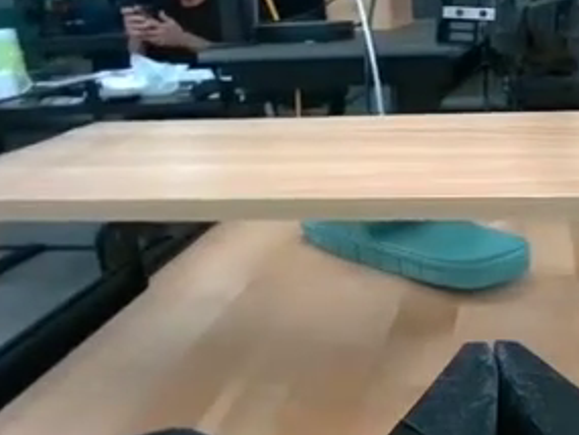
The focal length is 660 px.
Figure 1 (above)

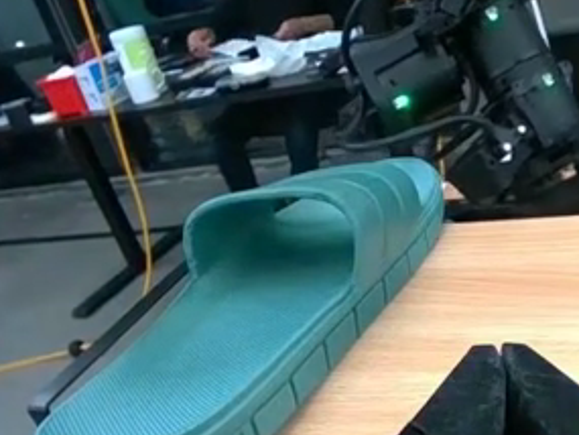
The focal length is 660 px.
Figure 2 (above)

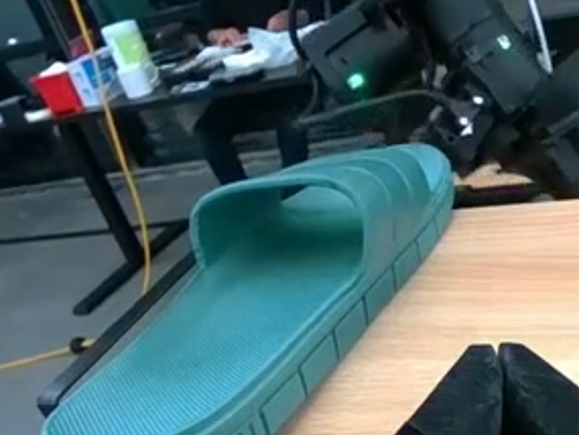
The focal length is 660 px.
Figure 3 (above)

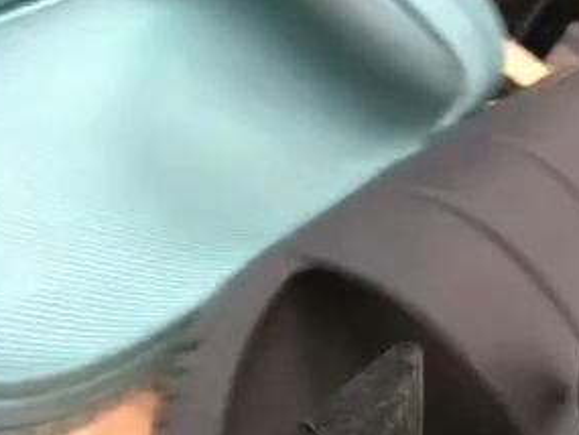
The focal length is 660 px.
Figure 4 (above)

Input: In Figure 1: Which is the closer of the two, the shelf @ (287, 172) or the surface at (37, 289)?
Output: shelf @ (287, 172)
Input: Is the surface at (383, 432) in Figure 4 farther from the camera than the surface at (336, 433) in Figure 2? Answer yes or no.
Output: no
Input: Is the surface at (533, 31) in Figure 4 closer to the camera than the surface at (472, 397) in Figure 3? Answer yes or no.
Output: no
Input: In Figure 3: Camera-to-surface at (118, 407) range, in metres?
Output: 0.25
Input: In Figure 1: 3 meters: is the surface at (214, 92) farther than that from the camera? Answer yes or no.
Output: no
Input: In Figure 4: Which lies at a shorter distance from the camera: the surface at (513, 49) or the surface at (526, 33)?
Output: surface at (513, 49)
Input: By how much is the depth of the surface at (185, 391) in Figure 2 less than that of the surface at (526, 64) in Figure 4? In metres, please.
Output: 0.41
